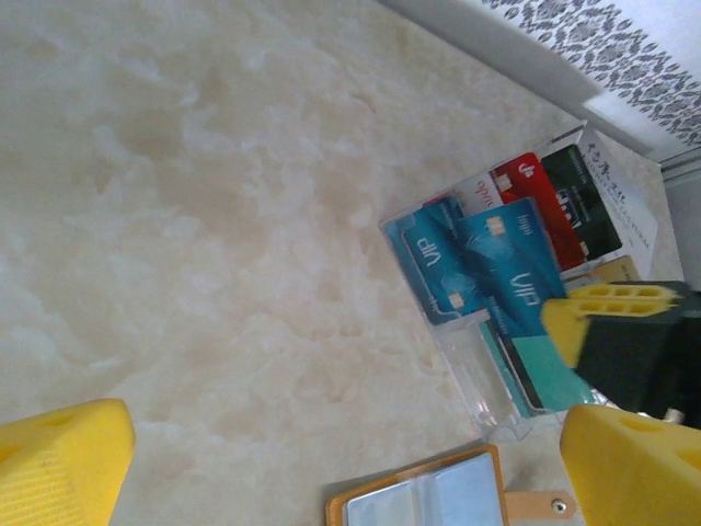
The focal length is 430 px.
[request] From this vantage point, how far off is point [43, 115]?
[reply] Approximately 227 millimeters
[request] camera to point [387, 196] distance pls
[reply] Approximately 349 millimeters
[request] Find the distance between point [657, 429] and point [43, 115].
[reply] Approximately 286 millimeters
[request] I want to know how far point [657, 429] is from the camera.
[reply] Approximately 77 millimeters
